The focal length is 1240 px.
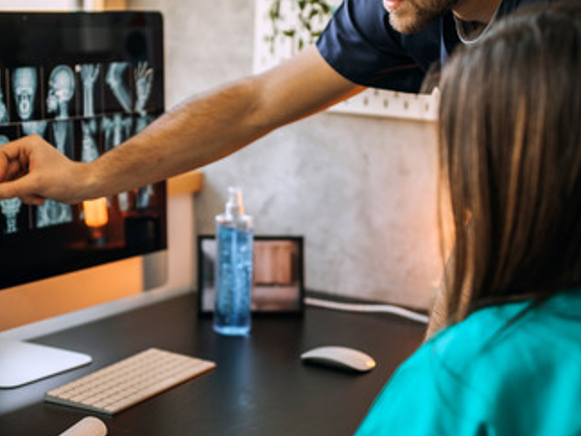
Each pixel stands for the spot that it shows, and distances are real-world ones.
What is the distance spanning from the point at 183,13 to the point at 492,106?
1.77 metres

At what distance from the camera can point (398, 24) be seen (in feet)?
5.89

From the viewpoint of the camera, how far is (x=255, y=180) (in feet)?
8.87

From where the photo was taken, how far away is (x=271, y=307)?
2.39m

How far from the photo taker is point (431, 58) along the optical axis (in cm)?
203

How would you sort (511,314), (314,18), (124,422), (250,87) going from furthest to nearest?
(314,18)
(250,87)
(124,422)
(511,314)

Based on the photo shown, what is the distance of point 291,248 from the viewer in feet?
7.86

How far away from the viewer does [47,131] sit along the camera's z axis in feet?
6.39

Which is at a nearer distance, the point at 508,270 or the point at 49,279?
the point at 508,270

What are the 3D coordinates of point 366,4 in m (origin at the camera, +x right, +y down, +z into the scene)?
(0.12, -0.35, 2.03)

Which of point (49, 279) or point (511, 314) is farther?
point (49, 279)

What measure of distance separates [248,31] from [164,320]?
0.69 meters

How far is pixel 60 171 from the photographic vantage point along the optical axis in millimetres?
1915

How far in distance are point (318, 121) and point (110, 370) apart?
0.85 meters

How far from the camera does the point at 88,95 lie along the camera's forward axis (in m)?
2.03

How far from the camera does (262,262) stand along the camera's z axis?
2.39m

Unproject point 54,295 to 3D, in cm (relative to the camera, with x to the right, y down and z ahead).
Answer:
(-40, 13, 208)

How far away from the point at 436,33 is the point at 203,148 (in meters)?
0.43

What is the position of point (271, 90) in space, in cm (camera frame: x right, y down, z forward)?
(-3, -22, 214)

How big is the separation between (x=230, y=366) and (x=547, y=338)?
1092 millimetres

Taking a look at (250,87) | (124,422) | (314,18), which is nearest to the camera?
(124,422)

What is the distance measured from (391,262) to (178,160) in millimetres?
645
